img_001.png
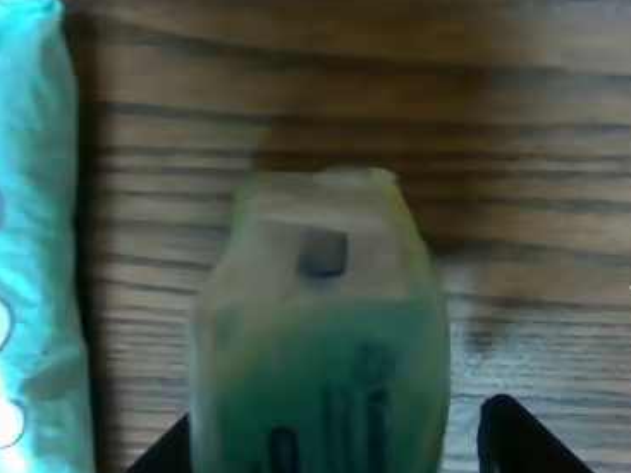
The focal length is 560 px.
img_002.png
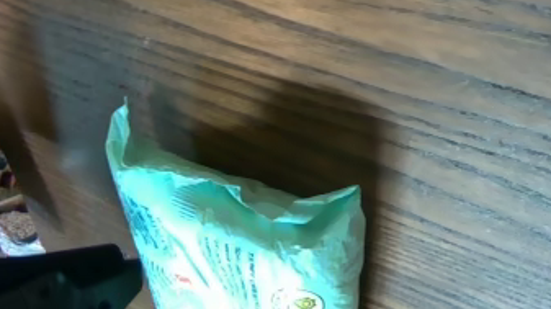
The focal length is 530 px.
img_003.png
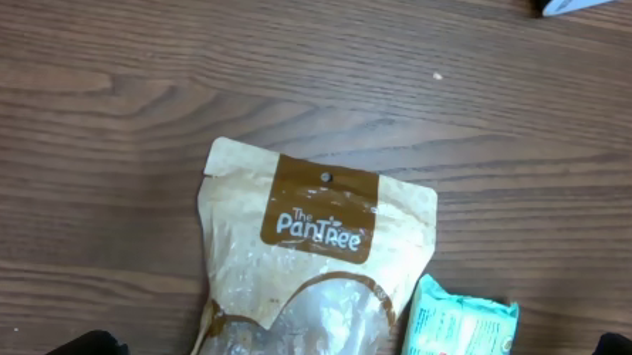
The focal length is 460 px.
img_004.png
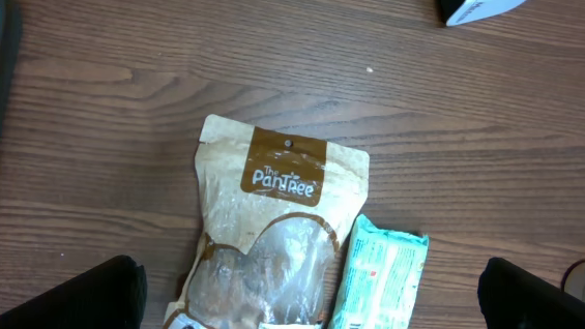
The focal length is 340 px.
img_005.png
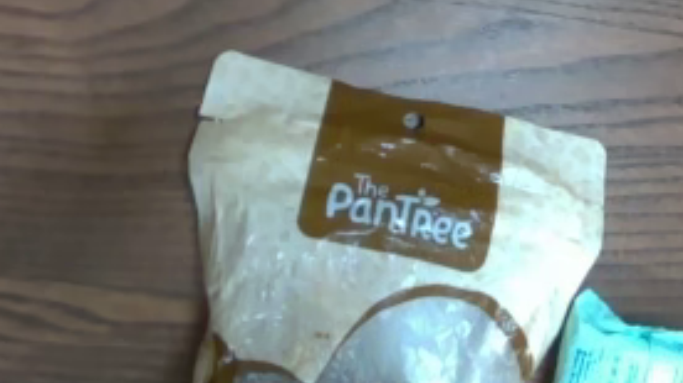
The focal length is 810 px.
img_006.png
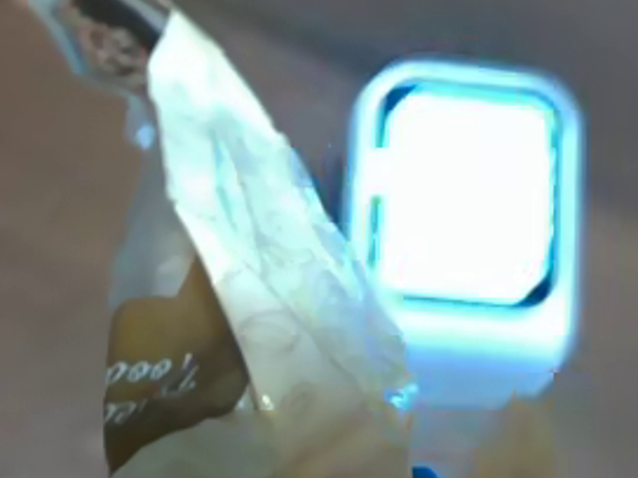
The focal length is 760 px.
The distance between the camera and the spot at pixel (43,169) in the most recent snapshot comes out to 35.2 centimetres.
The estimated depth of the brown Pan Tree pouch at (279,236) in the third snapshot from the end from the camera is 28.5 centimetres.
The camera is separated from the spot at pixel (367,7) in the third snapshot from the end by 32.3 centimetres.
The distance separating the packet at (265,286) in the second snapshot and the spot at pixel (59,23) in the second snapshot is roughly 10.7 centimetres.
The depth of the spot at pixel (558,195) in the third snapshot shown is 33.5 centimetres.
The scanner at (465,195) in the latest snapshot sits 28.0 centimetres from the camera.
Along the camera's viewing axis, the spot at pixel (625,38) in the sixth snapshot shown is 31.8 centimetres out.
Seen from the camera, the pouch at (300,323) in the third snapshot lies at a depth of 27.8 centimetres.
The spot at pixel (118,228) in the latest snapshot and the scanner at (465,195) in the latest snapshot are 15.8 centimetres apart.
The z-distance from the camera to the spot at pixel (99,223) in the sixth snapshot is 34.3 centimetres.
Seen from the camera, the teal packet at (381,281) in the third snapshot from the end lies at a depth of 30.8 centimetres.
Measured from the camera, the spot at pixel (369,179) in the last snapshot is 27.9 centimetres away.
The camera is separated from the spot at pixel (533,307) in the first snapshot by 10.1 centimetres.
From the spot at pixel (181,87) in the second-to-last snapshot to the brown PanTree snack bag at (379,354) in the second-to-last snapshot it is 12.3 centimetres.
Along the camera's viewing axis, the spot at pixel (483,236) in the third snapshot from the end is 34.7 centimetres out.
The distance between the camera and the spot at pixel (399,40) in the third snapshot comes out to 32.5 centimetres.
